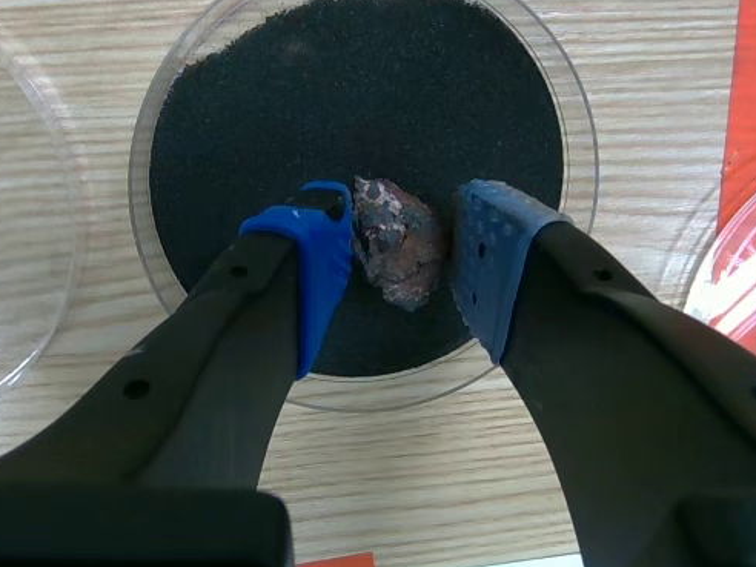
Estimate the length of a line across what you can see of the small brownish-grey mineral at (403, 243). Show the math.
Physical span ≈ 2.1 cm
Endpoints: (355, 245), (446, 242)
Apparent span = √((446 − 355)² + (245 − 242)²) = 91 px
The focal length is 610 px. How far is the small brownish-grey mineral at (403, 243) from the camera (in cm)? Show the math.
Distance = focal length × physical span ÷ apparent span = 610 × 2.1 ÷ 91 = 14.1 cm
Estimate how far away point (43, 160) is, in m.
0.118
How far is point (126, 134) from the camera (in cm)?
11.9
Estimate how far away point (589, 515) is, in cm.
9.9
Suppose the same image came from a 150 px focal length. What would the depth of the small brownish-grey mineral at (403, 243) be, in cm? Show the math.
Distance = focal length × physical span ÷ apparent span = 150 × 2.1 ÷ 91 = 3.5 cm
